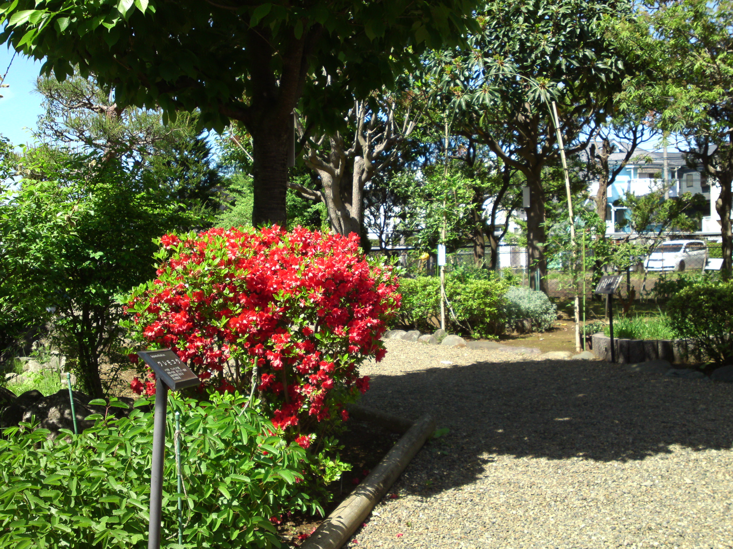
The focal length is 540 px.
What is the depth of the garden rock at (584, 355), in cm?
803.9
